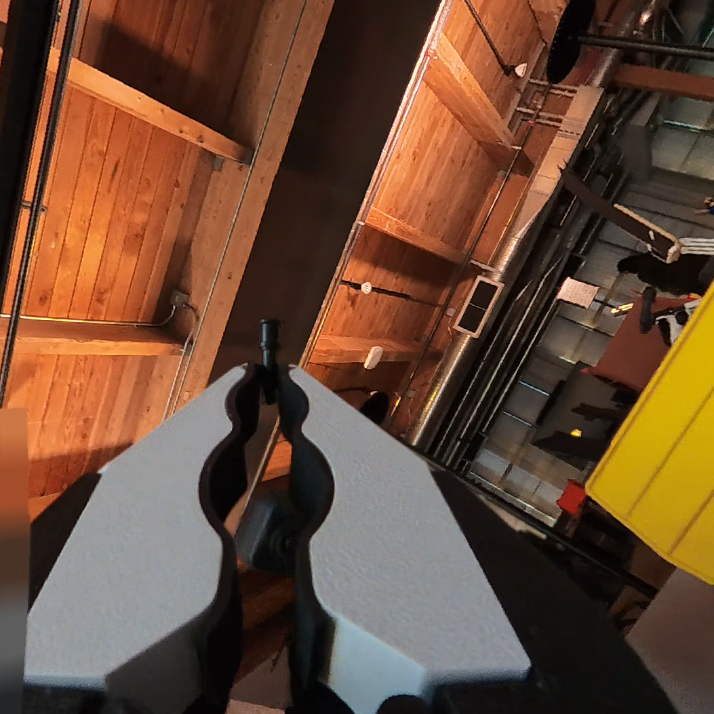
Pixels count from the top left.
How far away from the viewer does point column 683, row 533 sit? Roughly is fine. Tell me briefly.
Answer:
That's 0.32 m.
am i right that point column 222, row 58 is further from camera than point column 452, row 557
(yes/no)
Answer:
Yes.
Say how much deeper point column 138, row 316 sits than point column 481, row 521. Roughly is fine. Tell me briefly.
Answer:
Something like 3.36 m.
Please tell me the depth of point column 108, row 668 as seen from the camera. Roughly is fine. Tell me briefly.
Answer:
Roughly 0.06 m from the viewpoint.
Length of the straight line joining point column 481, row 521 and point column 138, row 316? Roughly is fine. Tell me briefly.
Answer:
I get 3.68 m.
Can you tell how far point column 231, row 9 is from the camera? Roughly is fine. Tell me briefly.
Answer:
It's about 3.15 m away.
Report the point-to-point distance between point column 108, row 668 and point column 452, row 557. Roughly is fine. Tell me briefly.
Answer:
It's about 0.05 m.
